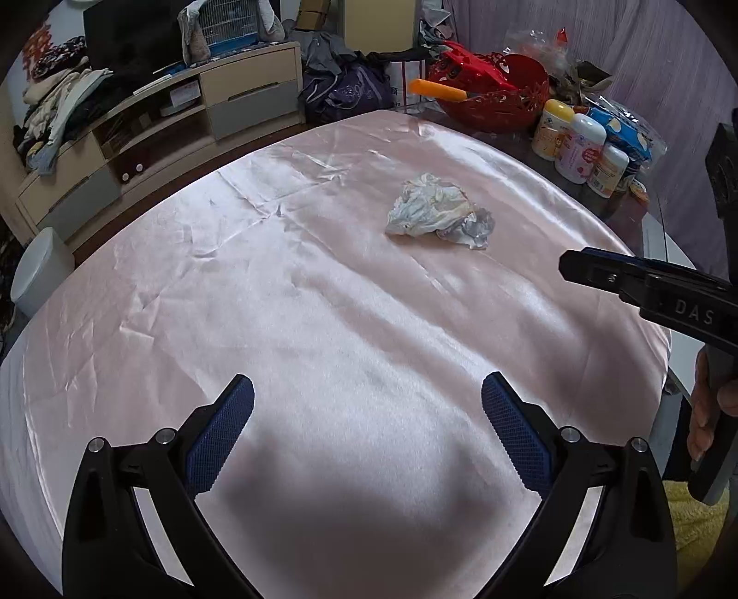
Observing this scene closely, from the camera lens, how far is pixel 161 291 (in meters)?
0.193

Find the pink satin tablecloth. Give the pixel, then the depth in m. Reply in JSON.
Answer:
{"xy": [295, 323], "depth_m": 0.183}

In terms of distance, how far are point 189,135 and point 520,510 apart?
1.643 m

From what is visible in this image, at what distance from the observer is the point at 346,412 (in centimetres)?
15.2

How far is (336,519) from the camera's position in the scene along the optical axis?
116 mm

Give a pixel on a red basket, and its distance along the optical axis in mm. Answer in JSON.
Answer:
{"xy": [496, 99], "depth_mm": 299}

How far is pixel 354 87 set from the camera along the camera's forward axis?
114.5 cm

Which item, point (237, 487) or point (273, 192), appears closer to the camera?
point (237, 487)

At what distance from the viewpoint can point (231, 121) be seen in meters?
1.014

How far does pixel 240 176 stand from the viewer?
11.22 inches

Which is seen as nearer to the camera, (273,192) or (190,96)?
(273,192)

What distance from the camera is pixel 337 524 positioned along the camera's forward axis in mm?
115

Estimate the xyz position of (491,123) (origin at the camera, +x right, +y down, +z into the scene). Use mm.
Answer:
(189, -269, 350)

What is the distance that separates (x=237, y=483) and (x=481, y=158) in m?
0.388

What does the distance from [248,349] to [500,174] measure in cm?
31.2

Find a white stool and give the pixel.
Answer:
(39, 272)

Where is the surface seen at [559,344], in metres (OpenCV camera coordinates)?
(0.142, 0.036, 0.177)

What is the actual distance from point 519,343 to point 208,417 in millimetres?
188

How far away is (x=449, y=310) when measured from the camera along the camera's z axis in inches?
7.54

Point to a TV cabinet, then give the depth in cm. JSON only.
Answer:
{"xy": [175, 120], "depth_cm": 85.2}

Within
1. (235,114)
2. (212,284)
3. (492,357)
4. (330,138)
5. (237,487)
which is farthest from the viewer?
(235,114)
